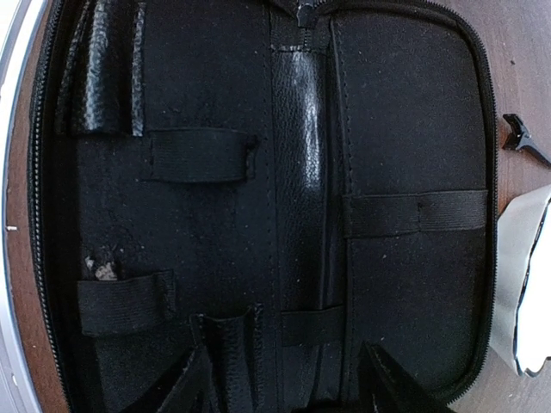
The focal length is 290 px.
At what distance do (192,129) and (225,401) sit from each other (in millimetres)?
107

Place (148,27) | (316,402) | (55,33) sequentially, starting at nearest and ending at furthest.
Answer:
(55,33) < (148,27) < (316,402)

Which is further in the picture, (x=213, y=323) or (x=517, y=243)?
(x=517, y=243)

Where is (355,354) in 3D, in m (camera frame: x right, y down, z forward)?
(0.038, 0.074, 0.129)

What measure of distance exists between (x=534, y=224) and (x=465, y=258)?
0.053m

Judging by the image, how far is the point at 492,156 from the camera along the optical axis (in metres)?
0.120

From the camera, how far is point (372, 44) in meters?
0.123

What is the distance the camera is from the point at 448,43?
12.3 centimetres

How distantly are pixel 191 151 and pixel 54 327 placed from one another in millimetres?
76

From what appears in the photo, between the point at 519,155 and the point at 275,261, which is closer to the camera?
the point at 275,261

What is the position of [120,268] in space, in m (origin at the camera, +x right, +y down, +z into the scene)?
(-0.051, 0.021, 0.084)

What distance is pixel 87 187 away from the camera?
0.080 meters

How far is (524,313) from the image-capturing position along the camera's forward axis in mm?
114

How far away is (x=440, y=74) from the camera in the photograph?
0.405 ft

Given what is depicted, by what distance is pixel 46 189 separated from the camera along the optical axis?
70 mm

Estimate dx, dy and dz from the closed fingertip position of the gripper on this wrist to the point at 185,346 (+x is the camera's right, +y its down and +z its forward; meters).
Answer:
(-0.035, -0.004, 0.000)

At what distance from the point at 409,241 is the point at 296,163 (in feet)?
0.216

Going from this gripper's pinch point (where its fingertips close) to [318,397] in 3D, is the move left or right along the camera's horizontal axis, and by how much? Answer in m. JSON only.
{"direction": "right", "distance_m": 0.018}

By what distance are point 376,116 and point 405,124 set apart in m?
0.015

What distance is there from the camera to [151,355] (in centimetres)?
8.6

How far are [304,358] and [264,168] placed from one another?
0.086 metres

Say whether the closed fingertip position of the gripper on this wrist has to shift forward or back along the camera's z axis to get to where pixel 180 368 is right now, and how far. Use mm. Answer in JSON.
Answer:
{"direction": "back", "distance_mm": 18}

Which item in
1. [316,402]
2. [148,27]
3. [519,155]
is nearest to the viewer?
[148,27]

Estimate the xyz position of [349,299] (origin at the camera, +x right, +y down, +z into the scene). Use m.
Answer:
(0.031, 0.043, 0.125)

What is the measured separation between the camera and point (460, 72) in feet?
0.404

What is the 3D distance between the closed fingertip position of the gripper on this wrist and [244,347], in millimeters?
20

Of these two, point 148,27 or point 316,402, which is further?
point 316,402
